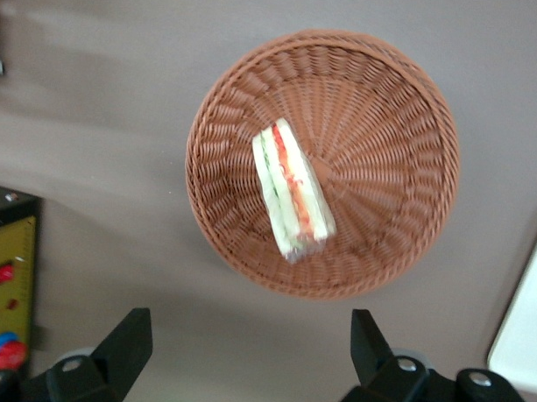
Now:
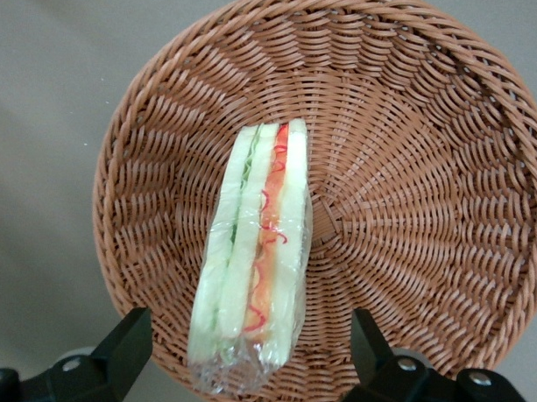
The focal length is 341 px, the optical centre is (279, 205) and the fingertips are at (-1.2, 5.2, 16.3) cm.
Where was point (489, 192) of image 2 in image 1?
[420, 135]
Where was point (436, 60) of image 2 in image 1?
[374, 64]
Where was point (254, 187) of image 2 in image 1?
[274, 165]
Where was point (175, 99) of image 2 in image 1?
[211, 141]
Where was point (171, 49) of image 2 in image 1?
[199, 117]
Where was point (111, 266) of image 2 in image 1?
[221, 246]
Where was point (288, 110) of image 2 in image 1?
[272, 116]
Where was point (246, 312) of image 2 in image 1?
[298, 221]
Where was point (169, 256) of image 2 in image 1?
[247, 230]
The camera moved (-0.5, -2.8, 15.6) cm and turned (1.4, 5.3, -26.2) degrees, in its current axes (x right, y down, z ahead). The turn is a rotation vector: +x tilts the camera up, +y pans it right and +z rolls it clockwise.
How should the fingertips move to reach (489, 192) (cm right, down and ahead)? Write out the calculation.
Same point in image 1: (420, 135)
Lens distortion: small
Without the rotation = (420, 135) rotated by (-1.4, -5.3, 26.2) degrees = (399, 205)
Disparity in x = 399 - 489 = -90 px
Pixels from centre = 399 - 279 = 120 px
Depth = (focal length * move right - pixels from centre * move ahead) / disparity = (341 * (-0.5) - 120 * 15.6) / (-90) = (-170.5 - 1872) / (-90) = -2042.5 / (-90) = 22.7 cm
Right of the camera = (x - centre x) * depth / focal length = (489 - 279) * 22.7 / 341 = 14.0 cm
Down from the camera = (y - centre y) * depth / focal length = (192 - 205) * 22.7 / 341 = -0.9 cm
From the fingertips = (right, down, depth) - fingertips = (14.0, -0.9, 22.7) - (-1.2, 5.2, 16.3) = (15.2, -6.1, 6.4) cm
Between the fingers? no
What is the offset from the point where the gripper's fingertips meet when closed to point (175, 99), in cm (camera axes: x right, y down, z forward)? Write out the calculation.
Same point in image 1: (211, 141)
Lens distortion: small
Without the rotation = (211, 141) rotated by (-1.4, -5.3, 26.2) degrees = (213, 117)
Disparity in x = 213 - 175 = 38 px
Pixels from centre = 213 - 279 = -66 px
Depth = (focal length * move right - pixels from centre * move ahead) / disparity = (341 * (-0.5) - (-66) * 15.6) / 38 = (-170.5 - (-1029.6)) / 38 = 859.1 / 38 = 22.6 cm
Right of the camera = (x - centre x) * depth / focal length = (175 - 279) * 22.6 / 341 = -6.9 cm
Down from the camera = (y - centre y) * depth / focal length = (99 - 205) * 22.6 / 341 = -7.0 cm
From the fingertips = (right, down, depth) - fingertips = (-6.9, -7.0, 22.6) - (-1.2, 5.2, 16.3) = (-5.7, -12.2, 6.3) cm
Between the fingers? no
